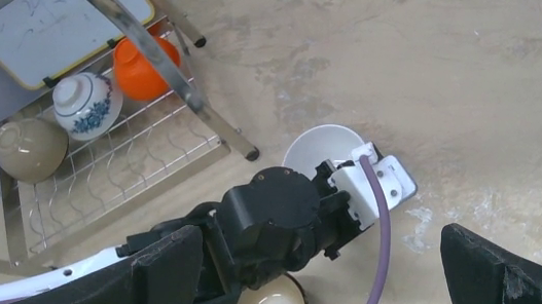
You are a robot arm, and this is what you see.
I'm wondering whether the white bowl seen at (86,98) is less wide than 230 mm. Answer yes or no.
Answer: Yes.
Estimate how far from the lens the white bowl seen at (86,98) is.
Answer: Approx. 616 mm.
Next, the distance between the white bowl seen at (86,98) and the orange bowl seen at (139,81).
Answer: Approx. 87 mm.
Work out how far the orange bowl seen at (139,81) is from the camera's viewpoint.
Answer: Approx. 612 mm.
